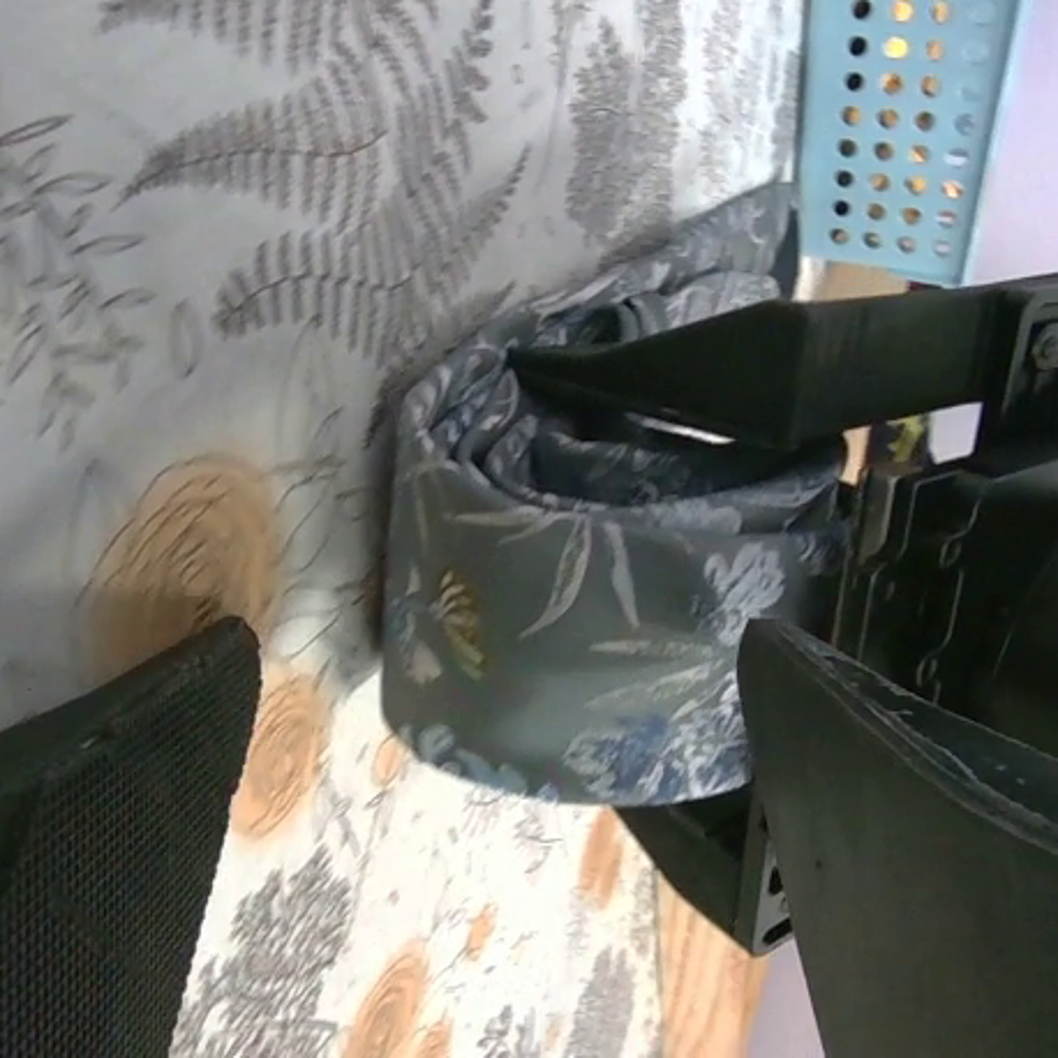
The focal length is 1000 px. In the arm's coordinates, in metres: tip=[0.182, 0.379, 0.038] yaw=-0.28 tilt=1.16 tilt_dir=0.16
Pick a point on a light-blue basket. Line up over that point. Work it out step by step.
Light-blue basket: at (915, 17)
Going straight down, the gripper lands at: (296, 584)
Error right in the picture ≈ 0.361 m
Error up in the picture ≈ 0.079 m
Picture right, in the arm's axes = (cos(yaw), sin(yaw)) = (cos(-0.28), sin(-0.28)) = (0.961, -0.276)
Picture up, in the arm's axes = (-sin(yaw), cos(yaw)) = (0.276, 0.961)
Move = error right * picture right + error up * picture up = 0.361 * (0.961, -0.276) + 0.079 * (0.276, 0.961) = (0.369, -0.024) m
Target = tip + move = (0.182, 0.379) + (0.369, -0.024) = (0.551, 0.355) m
Length of the move = sqrt(0.369^2 + (-0.024)^2) = 0.370 m
Lined up before the move (within 0.02 m)? 0.370 >= 0.02, so no
